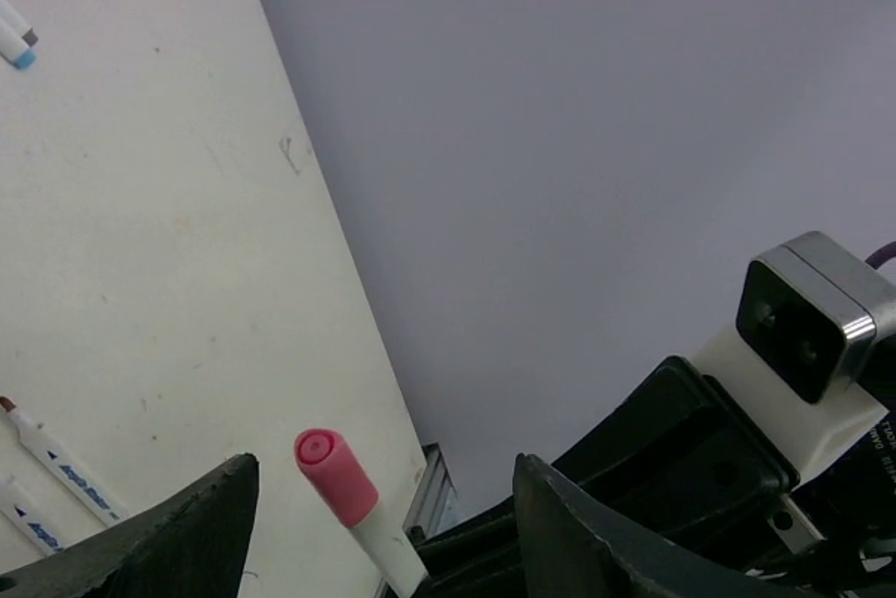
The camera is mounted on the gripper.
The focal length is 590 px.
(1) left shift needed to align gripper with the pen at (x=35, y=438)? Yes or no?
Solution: yes
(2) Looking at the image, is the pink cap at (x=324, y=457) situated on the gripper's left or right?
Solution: Left, no doubt.
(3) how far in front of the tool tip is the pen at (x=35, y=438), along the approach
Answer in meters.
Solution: Still 0.071 meters.
